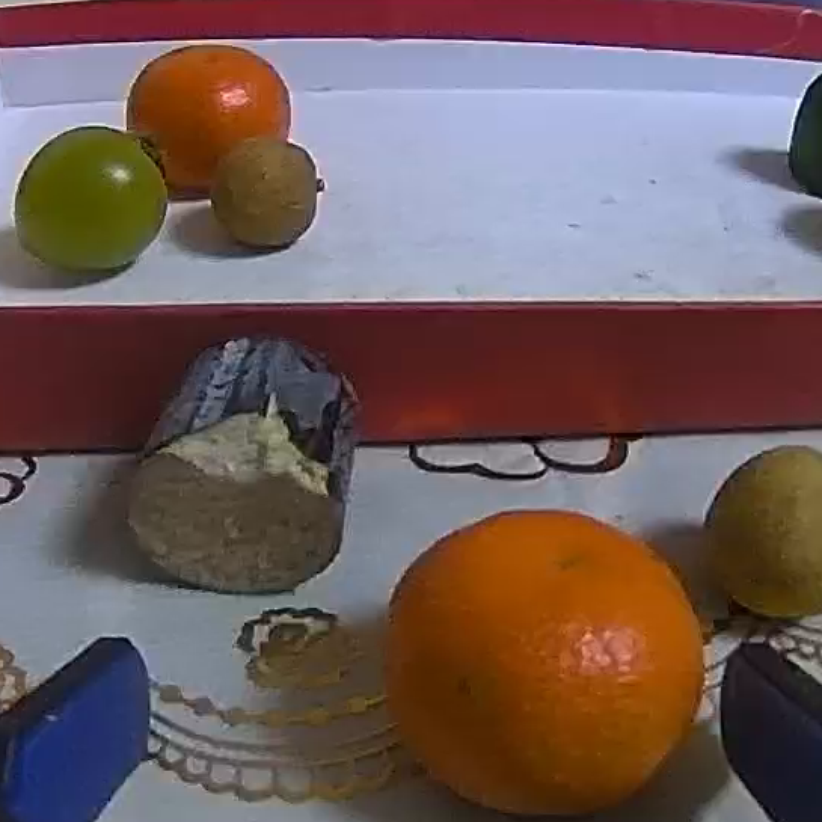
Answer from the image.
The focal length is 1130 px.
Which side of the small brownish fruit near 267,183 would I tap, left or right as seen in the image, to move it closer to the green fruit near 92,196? right
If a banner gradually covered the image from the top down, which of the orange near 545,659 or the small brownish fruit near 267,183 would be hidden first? the small brownish fruit
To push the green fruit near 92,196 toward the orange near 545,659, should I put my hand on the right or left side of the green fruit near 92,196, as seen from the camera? left
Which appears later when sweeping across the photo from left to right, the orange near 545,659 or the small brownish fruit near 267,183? the orange
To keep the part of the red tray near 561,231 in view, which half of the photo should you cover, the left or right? left
